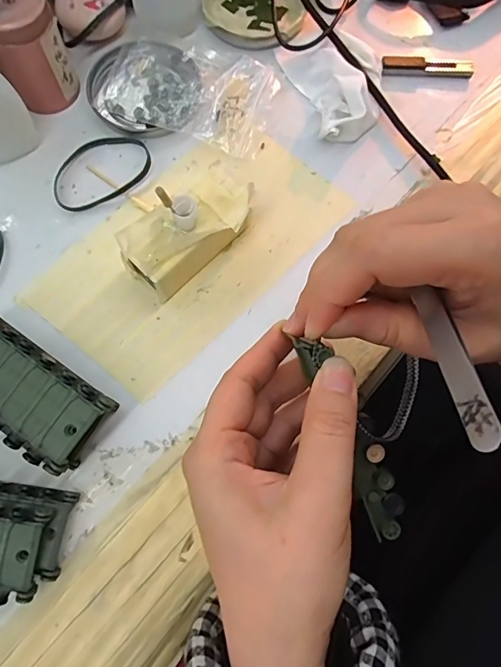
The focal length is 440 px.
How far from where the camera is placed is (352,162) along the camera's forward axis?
315 millimetres

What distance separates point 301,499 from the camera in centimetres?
15.7

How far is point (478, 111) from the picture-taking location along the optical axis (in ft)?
1.072

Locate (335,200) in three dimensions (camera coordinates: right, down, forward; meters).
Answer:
(0.058, -0.091, 0.304)

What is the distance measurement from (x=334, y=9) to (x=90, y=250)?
274 millimetres

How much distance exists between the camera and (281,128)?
0.315 metres

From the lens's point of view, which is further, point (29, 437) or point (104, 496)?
point (104, 496)

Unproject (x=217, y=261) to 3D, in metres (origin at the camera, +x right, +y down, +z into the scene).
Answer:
(-0.021, -0.047, 0.288)

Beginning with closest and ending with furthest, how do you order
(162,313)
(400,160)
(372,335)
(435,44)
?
(372,335) → (162,313) → (400,160) → (435,44)

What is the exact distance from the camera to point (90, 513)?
0.243 metres

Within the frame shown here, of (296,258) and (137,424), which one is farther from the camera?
(296,258)

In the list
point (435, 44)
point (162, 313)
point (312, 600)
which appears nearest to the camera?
point (312, 600)

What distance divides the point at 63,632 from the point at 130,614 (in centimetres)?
3.3

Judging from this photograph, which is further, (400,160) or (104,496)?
(400,160)

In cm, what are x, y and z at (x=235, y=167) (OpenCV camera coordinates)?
(-1.0, -11.5, 30.7)

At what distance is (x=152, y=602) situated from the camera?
0.745 ft

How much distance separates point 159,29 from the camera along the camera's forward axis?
1.063 ft

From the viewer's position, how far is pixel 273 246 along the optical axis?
0.960ft

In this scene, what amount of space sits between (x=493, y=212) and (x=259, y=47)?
10.33 inches

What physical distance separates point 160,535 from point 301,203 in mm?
225

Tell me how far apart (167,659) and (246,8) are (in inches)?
17.40

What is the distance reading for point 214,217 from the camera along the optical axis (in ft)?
0.854

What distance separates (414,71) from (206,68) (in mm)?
155
